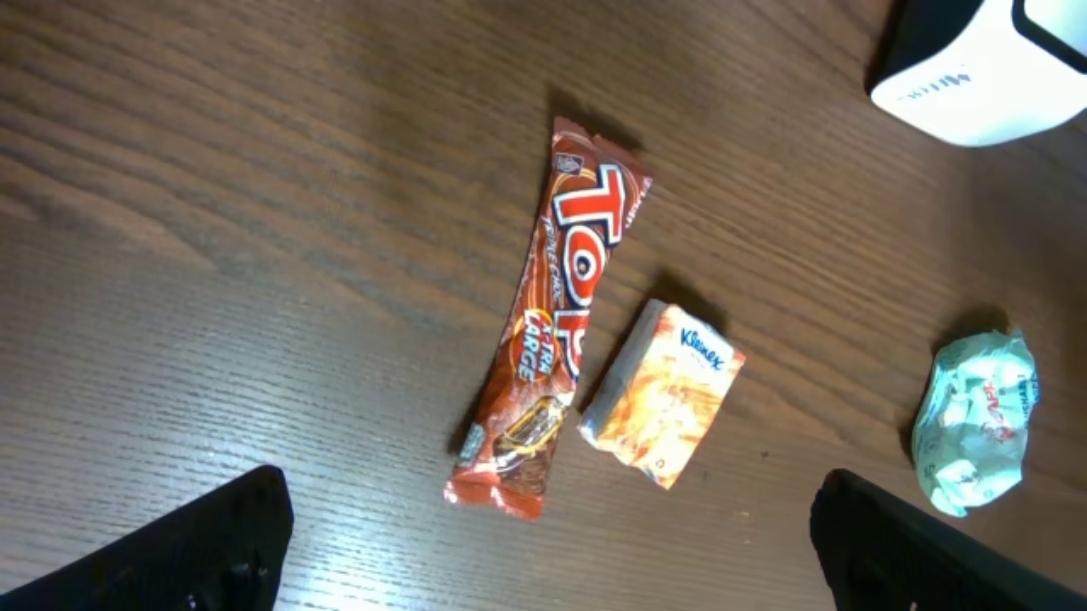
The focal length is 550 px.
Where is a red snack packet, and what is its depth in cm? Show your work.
Location: (598, 185)
Opposite edges: (495, 506), (606, 141)
Size in the image = sqrt((606 - 495)^2 + (506 - 141)^2) = 382 px
Real size: about 17.0 cm
Distance from the camera = focal length * real size / size in the image = 550 * 17.0 / 382 = 24.5 cm
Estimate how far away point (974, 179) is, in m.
0.33
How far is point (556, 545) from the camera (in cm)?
28.0
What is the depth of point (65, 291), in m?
0.20
